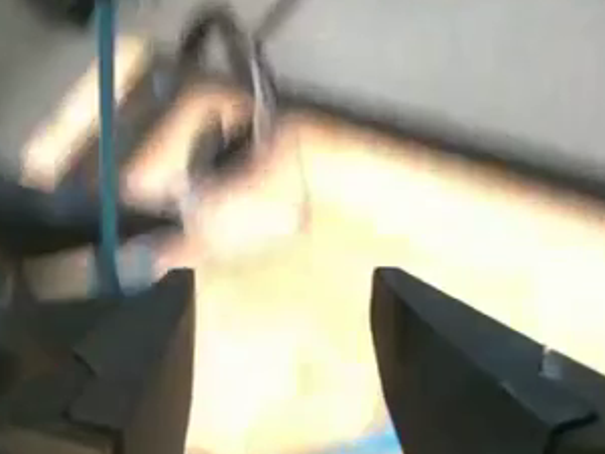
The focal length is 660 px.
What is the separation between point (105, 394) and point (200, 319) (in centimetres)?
47.6

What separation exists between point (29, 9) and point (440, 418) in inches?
131.39

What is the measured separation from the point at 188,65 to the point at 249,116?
0.135 m

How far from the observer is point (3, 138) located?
2.530 metres

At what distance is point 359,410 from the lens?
436 mm

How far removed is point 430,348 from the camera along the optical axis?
8.6cm

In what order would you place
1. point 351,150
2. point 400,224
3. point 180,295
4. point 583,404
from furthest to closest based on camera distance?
point 351,150 > point 400,224 > point 180,295 > point 583,404

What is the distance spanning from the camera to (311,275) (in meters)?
0.508

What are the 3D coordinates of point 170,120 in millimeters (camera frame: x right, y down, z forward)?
(-146, -117, 694)

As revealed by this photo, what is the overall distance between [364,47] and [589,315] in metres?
1.620

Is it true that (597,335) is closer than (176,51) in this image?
Yes

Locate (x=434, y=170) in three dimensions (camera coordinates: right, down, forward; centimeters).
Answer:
(9.9, -4.4, 51.2)

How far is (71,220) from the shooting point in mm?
154

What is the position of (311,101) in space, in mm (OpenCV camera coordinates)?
(7, -113, 586)

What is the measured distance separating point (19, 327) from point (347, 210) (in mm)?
405

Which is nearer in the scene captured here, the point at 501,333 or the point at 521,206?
the point at 501,333

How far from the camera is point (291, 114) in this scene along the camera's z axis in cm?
61.5

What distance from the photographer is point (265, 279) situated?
52.6 centimetres

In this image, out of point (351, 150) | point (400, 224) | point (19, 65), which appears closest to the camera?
point (400, 224)

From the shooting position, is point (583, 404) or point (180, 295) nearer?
point (583, 404)

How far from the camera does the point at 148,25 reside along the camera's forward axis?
8.371 ft

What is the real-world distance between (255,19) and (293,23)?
182 mm

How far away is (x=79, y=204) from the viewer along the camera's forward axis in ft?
0.508
